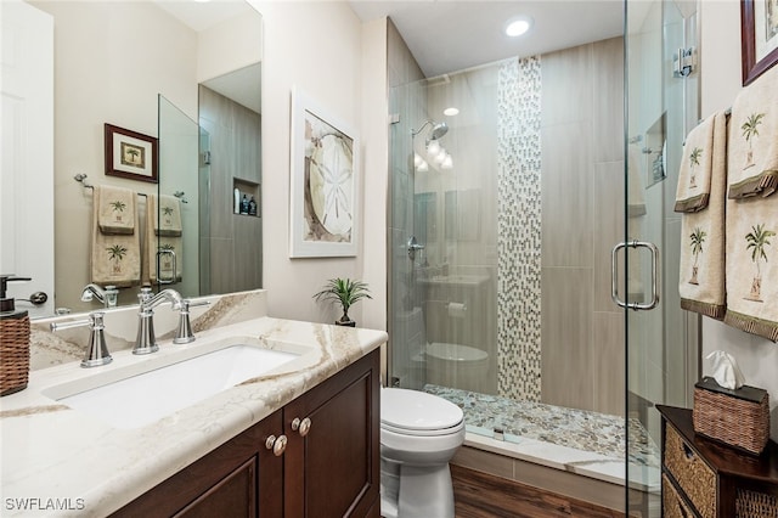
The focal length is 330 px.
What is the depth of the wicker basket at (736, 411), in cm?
83.2
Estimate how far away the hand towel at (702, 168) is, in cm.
100.2
